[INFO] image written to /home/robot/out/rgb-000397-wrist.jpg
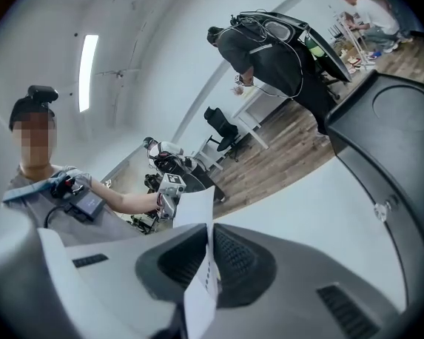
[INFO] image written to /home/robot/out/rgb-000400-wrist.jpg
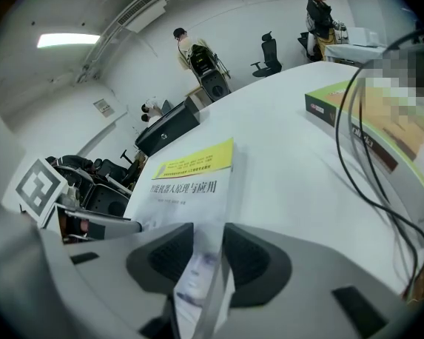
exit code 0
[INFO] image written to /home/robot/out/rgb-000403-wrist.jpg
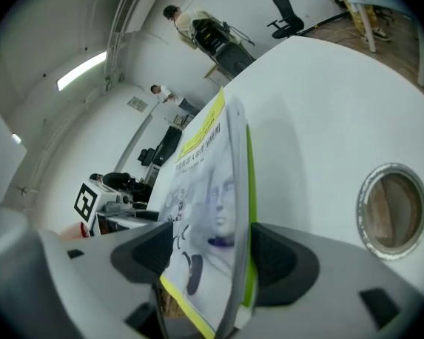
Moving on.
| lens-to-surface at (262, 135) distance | 0.5 ft |
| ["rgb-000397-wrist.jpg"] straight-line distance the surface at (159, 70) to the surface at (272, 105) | 8.1 ft |
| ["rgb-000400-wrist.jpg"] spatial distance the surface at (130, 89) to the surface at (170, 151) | 12.2 ft |
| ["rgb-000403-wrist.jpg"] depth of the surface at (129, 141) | 8.1 ft |
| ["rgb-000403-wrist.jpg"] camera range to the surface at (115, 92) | 7.6 ft |
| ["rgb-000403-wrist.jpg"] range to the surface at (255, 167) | 0.5 ft |
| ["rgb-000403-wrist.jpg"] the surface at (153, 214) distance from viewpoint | 0.7 ft |
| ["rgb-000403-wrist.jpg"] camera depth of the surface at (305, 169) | 0.3 ft |
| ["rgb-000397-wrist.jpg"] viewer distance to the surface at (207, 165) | 10.8 ft |
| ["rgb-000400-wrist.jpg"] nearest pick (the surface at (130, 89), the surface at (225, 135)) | The surface at (225, 135) |
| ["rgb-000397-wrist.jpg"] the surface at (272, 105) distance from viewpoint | 6.3 ft |
